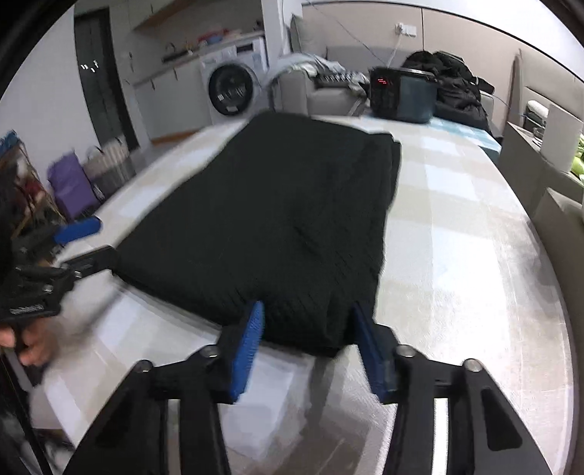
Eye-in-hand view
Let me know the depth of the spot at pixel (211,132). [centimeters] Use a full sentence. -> The spot at pixel (211,132) is at a depth of 57.2 cm.
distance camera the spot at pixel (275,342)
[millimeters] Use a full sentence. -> The spot at pixel (275,342) appears at a camera distance of 143 mm.
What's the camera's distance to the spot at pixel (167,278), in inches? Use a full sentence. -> In camera coordinates, the spot at pixel (167,278) has a depth of 6.3 in.
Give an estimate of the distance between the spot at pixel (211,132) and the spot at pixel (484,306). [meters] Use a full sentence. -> The segment joining the spot at pixel (211,132) and the spot at pixel (484,306) has a length of 0.669 m.
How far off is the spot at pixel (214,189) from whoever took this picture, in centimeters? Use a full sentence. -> The spot at pixel (214,189) appears at a camera distance of 24.7 cm.
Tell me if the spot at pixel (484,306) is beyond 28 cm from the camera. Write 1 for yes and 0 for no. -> 0
